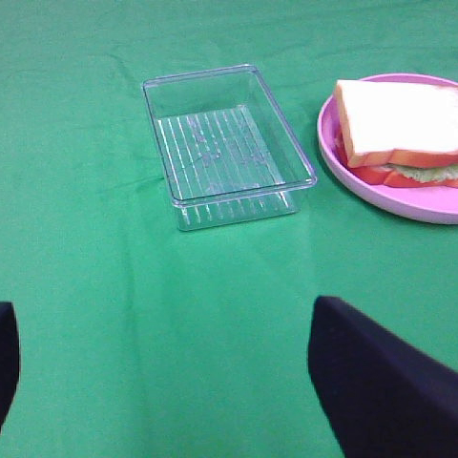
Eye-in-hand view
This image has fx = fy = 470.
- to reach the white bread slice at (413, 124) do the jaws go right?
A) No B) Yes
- B
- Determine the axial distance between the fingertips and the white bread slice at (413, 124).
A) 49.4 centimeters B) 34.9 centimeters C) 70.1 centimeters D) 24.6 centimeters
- B
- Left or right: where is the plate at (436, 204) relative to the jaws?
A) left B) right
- B
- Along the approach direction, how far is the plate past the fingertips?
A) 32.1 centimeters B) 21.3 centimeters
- A
